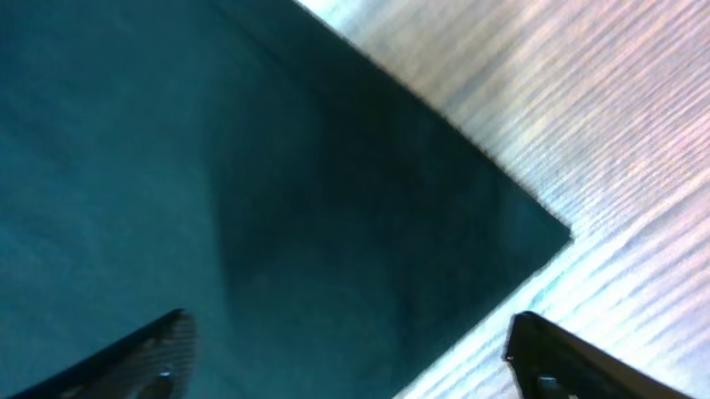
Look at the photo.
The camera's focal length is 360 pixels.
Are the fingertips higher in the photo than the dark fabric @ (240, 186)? No.
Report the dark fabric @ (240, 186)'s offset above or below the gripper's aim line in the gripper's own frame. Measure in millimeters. Up by 17 mm.
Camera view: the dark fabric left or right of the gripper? Left.
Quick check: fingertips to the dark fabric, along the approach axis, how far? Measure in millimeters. 56 mm.
